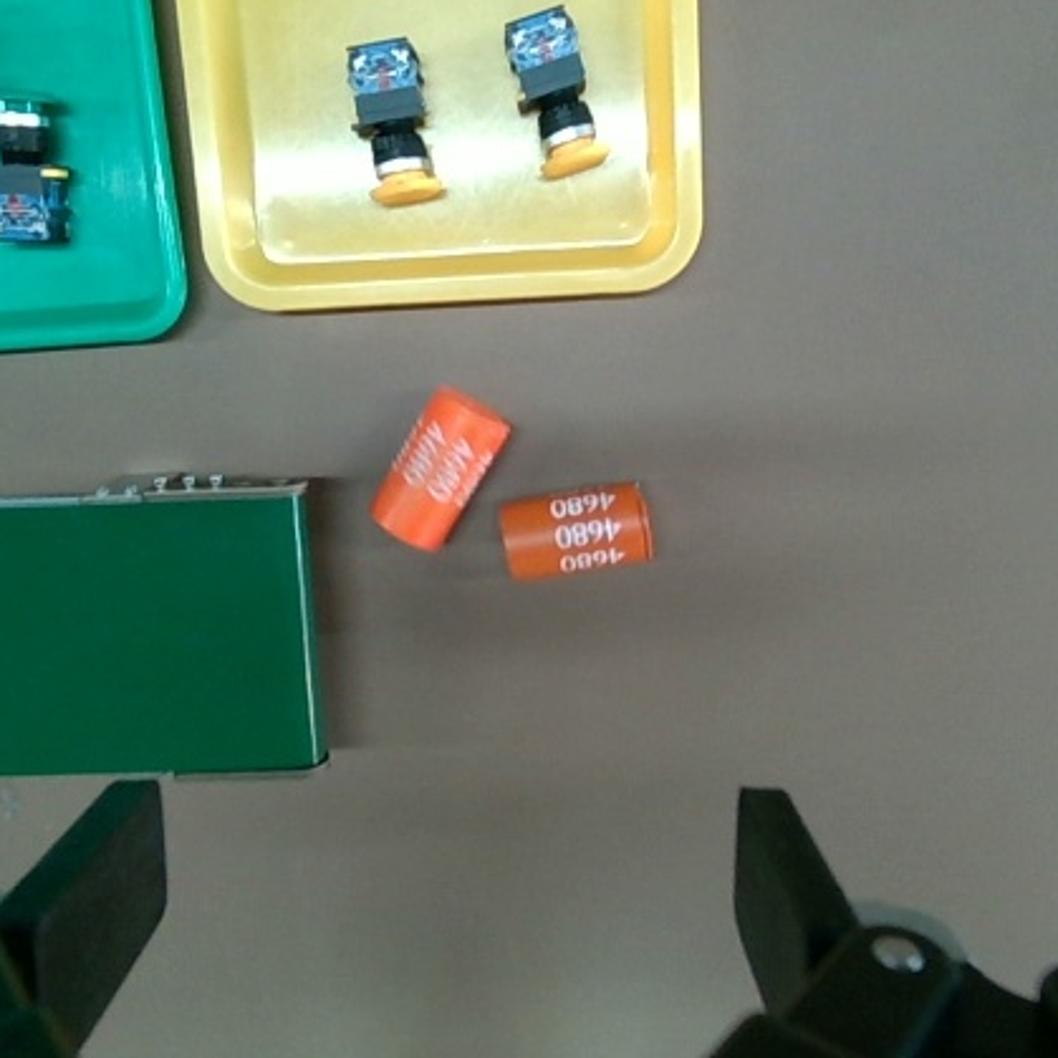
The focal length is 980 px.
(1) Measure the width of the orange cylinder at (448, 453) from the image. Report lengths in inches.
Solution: Roughly 1.8 inches.
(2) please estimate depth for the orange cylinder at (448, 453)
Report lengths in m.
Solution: Roughly 0.532 meters.
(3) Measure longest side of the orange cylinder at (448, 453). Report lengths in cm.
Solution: Roughly 8.7 centimeters.
